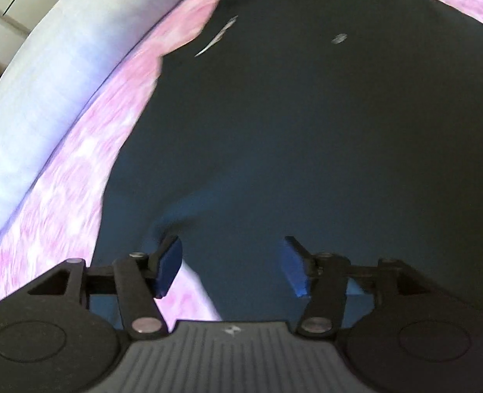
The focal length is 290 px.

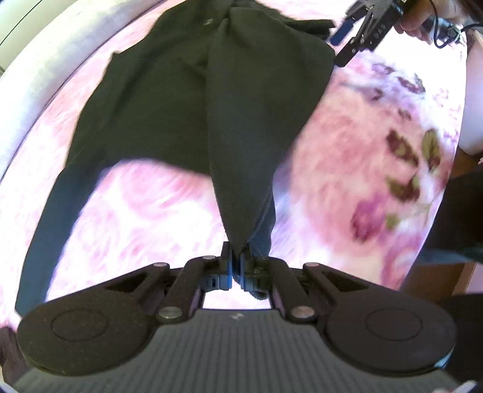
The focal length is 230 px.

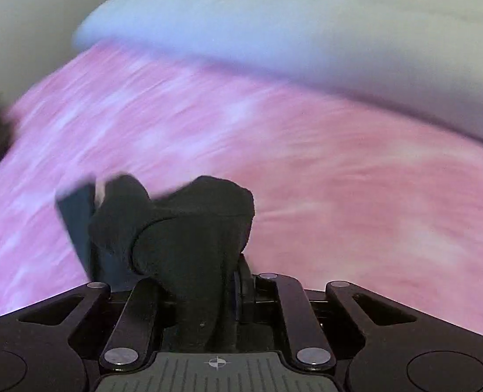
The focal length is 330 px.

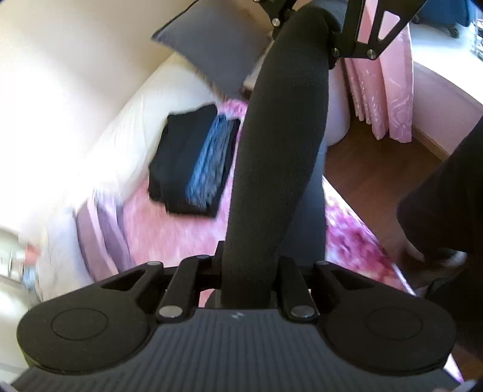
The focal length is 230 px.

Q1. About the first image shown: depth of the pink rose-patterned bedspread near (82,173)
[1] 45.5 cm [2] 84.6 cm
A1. 1

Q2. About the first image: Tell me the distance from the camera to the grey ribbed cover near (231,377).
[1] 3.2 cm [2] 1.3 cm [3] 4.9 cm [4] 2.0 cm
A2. 3

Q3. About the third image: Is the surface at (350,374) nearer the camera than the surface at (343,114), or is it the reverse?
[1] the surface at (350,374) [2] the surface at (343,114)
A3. 1

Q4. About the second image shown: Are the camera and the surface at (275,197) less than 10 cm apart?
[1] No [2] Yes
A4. 1

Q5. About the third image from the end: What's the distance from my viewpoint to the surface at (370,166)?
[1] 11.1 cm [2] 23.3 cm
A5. 2

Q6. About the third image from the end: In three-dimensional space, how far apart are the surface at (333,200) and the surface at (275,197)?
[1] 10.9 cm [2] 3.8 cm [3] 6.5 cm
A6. 3

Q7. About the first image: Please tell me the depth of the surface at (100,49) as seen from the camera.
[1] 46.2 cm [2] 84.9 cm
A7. 1

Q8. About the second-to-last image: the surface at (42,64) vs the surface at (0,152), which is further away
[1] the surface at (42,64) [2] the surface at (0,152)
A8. 1

